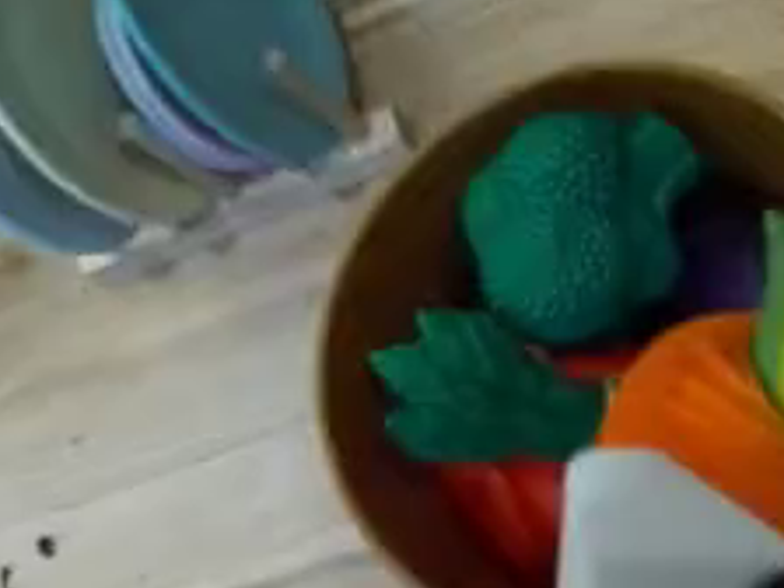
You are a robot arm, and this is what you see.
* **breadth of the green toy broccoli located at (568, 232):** 2.0 inches
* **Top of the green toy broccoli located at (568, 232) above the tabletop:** 4.4 inches
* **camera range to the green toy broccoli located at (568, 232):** 11.5 inches
